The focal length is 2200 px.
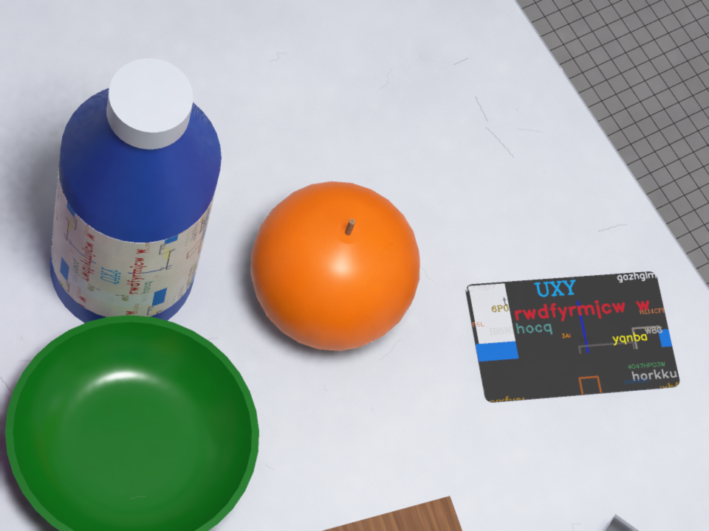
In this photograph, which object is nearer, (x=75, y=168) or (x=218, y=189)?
(x=75, y=168)

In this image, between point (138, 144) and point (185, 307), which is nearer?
point (138, 144)

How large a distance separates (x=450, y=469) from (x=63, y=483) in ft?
0.517

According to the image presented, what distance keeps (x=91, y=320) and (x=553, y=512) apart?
20.4cm

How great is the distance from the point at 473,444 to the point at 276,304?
0.104 m

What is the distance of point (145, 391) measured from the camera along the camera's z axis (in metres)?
0.891

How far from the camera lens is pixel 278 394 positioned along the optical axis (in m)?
0.904

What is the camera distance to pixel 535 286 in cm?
94.3

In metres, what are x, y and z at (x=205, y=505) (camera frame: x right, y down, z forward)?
(-0.059, 0.095, 0.867)

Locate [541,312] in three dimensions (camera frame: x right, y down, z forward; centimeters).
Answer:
(8.0, 2.0, 93.8)

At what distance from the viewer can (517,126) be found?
3.200 ft

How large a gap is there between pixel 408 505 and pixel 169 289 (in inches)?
5.16

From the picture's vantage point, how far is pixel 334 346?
2.907 ft

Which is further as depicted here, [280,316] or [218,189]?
[218,189]

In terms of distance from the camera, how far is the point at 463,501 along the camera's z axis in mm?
898

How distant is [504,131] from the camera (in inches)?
38.31

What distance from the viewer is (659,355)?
0.939 metres
